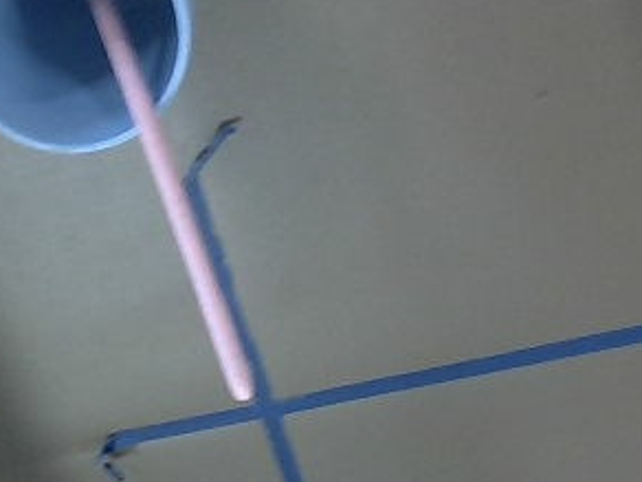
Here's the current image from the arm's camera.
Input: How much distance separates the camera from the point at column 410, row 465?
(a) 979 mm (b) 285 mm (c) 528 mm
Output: (c) 528 mm
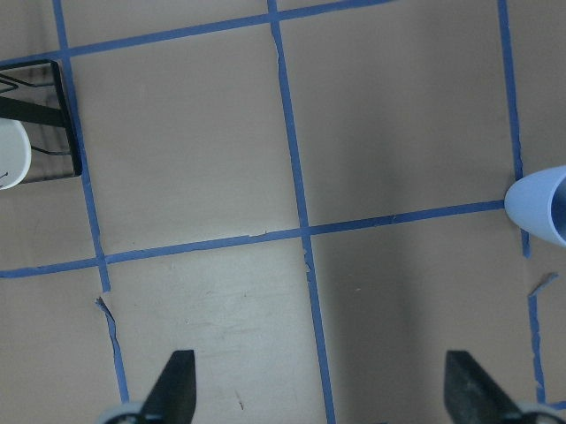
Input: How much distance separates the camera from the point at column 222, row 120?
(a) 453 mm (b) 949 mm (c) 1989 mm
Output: (a) 453 mm
